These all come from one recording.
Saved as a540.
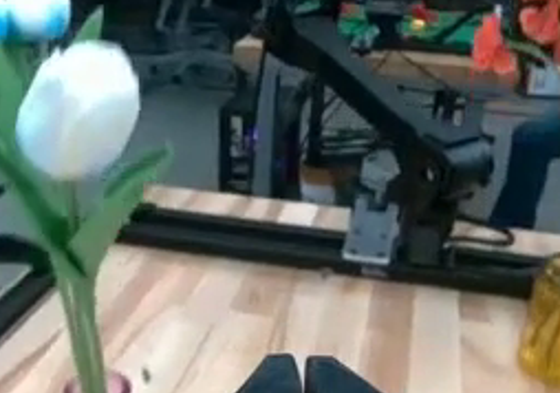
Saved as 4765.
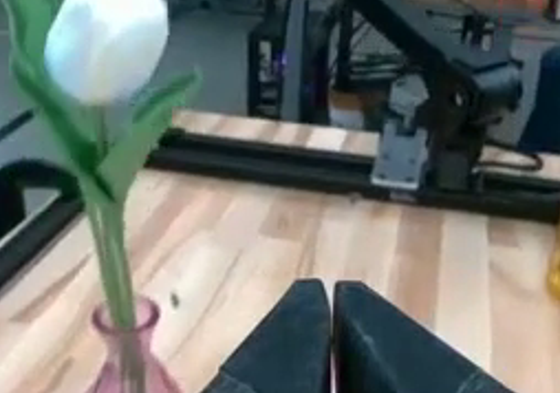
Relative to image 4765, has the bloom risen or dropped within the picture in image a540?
dropped
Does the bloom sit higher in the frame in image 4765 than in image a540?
yes
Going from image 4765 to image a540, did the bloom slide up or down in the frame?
down
